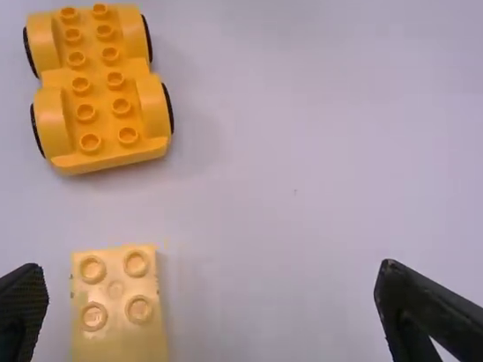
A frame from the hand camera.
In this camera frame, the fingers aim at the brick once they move down.
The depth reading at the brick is 5 in.
